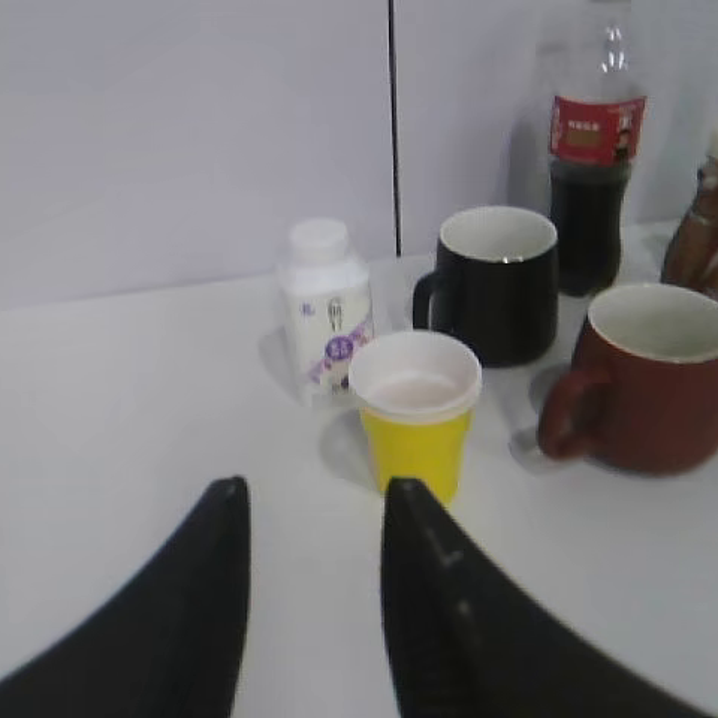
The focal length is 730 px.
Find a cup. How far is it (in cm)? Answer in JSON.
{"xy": [643, 403], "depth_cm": 40.2}
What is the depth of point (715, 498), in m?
0.410
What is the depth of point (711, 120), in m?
0.640
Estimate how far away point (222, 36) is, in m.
0.558
